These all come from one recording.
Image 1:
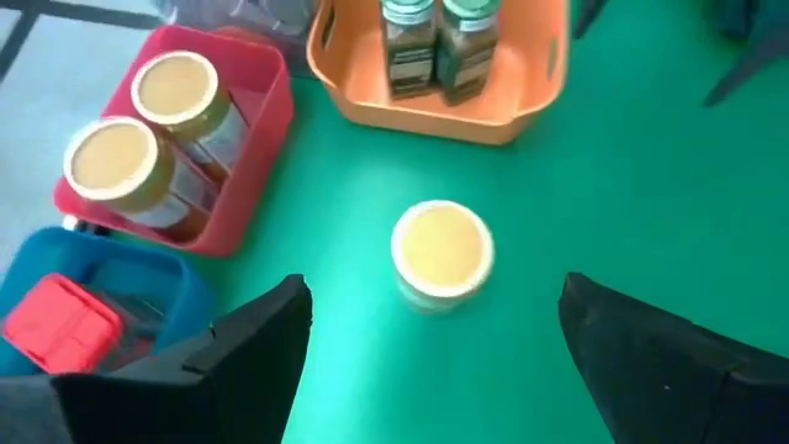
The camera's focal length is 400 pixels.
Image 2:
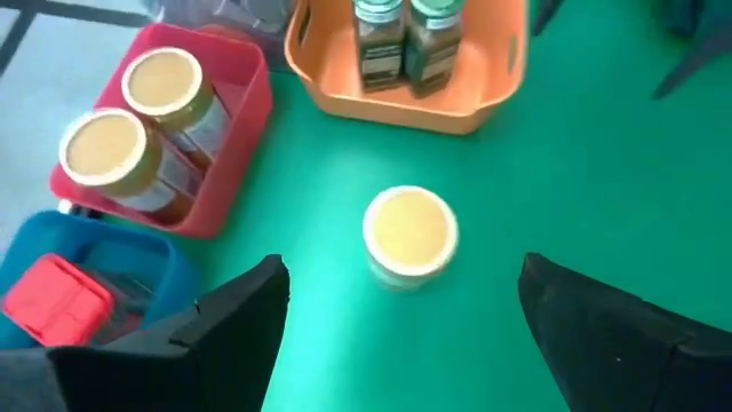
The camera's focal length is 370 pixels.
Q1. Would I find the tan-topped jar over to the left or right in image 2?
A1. Left.

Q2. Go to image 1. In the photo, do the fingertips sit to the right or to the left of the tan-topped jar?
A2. Right.

